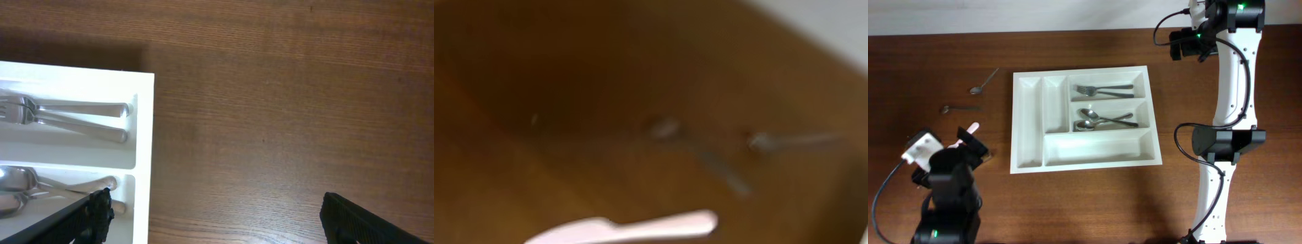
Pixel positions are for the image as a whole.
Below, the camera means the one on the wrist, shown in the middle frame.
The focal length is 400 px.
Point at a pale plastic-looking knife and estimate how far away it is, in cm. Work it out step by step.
Position in the image: (622, 232)
Edges: (524, 242), (717, 219)
Size in the image = √((717 − 524)² + (242 − 219)²) = 194 px
True size ≈ 17.5 cm
Distance from the camera = focal length × true size / size in the image = 400 × 17.5 / 194 = 36.1 cm
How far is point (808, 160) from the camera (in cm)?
45.7
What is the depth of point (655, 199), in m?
0.393
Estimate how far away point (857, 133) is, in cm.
49.7
